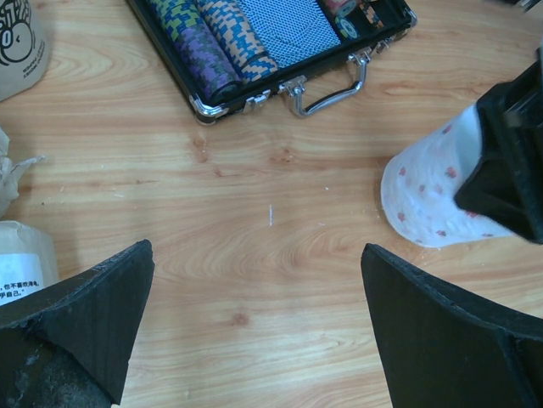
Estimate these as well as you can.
Operator: Work out how far the open black case seen at (276, 51) is from the camera's viewpoint.
Robot: 388 mm
Operator: Pick the nearer of pixel (415, 110) and pixel (258, 234).
Robot: Pixel (258, 234)
Operator: Give me the range from the camera to pixel (523, 126).
Robot: 185 mm
Operator: Guess how far pixel (304, 75) is from the lens.
Robot: 381 mm
Operator: hey which is further back, pixel (1, 31) or pixel (95, 388)
Robot: Pixel (1, 31)
Operator: How far into the scene is pixel (532, 310), counting from the camera?
Robot: 433 mm
Operator: Distance from the open black case seen at (276, 51) to pixel (532, 310)?
Robot: 417 mm
